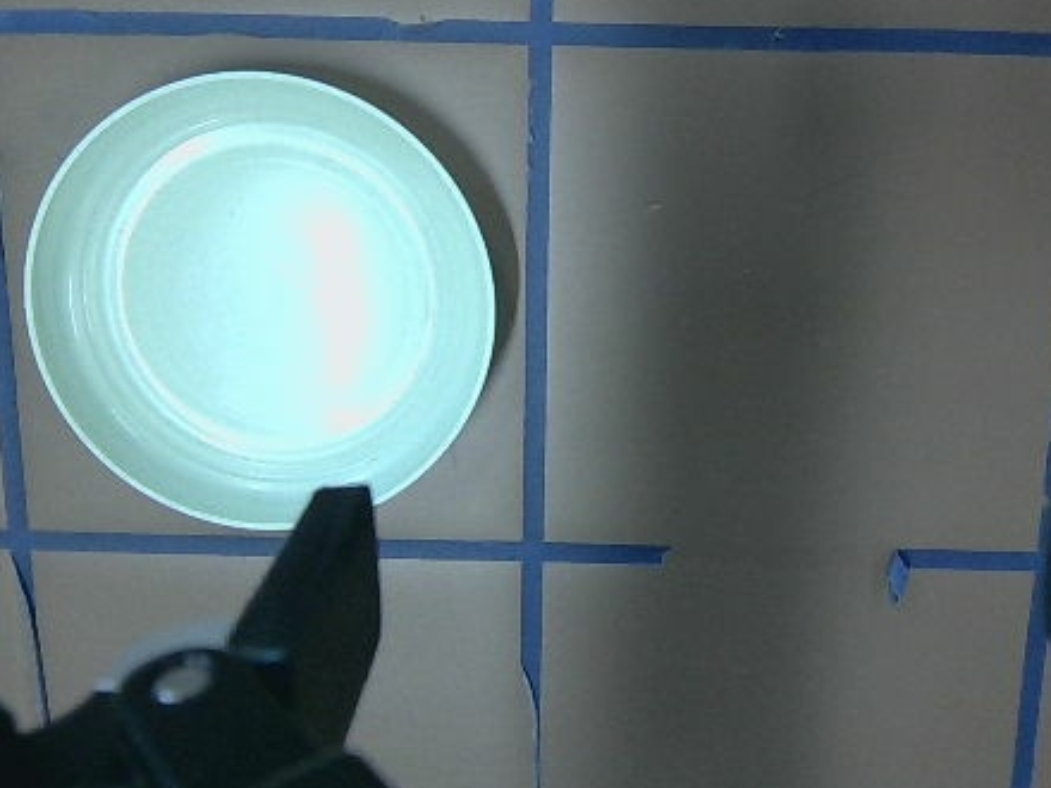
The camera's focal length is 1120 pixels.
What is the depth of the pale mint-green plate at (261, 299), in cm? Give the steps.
Actual span ≈ 19.8 cm
Edges: (36, 358), (478, 237)
Span in pixels = sqrt((478 - 36)^2 + (358 - 237)^2) = 458 px
Distance from the camera = focal length * actual span / span in pixels = 1120 * 19.8 / 458 = 48.4 cm
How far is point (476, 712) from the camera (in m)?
0.536
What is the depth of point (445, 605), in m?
0.525
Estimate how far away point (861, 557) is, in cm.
52.0
